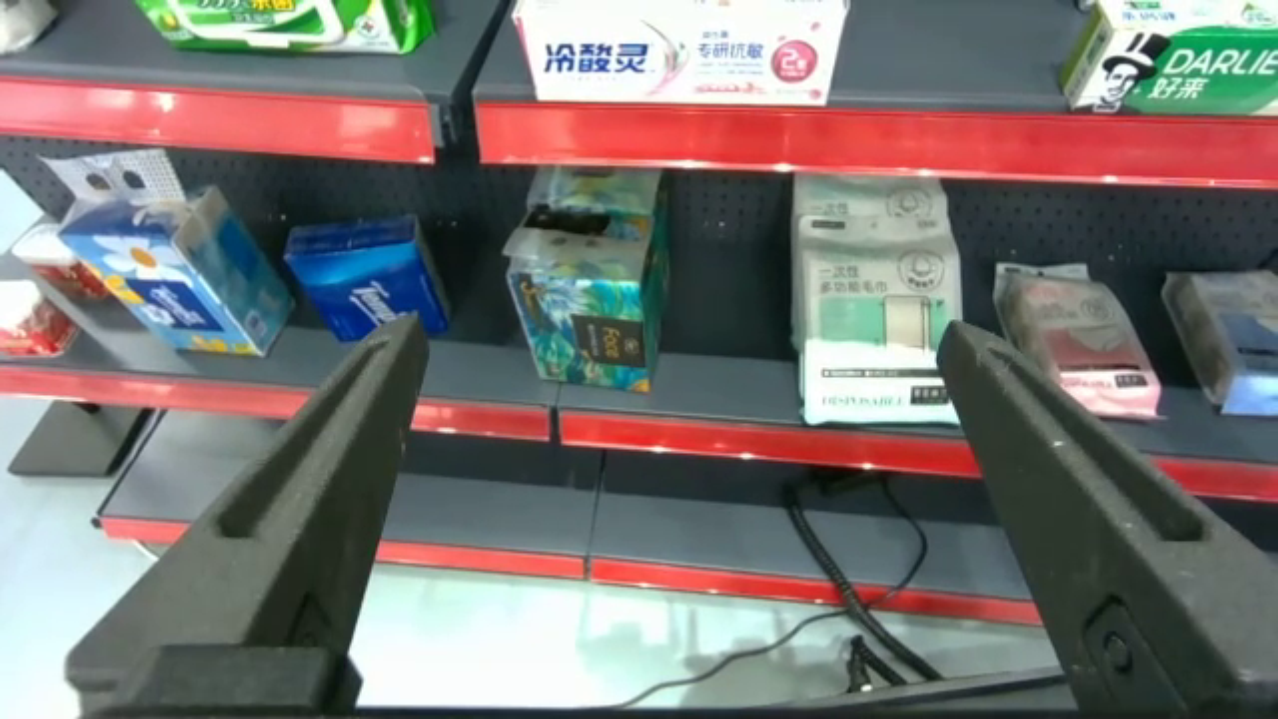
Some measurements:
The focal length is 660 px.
**To put the white pouch at the image centre by sliding the object itself, should it move right or left?**
left

**Is a small rightward camera yaw a good way to centre the white pouch?**
yes

